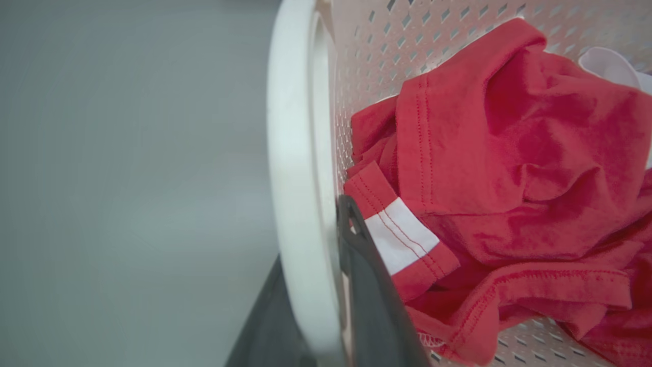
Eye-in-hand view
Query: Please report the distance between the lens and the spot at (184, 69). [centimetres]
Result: 41
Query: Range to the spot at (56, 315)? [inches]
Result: 14
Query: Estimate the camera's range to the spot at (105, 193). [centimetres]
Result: 38
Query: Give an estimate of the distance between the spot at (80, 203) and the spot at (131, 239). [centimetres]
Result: 11
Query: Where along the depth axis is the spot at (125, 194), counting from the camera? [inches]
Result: 15
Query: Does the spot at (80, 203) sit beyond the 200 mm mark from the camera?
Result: Yes
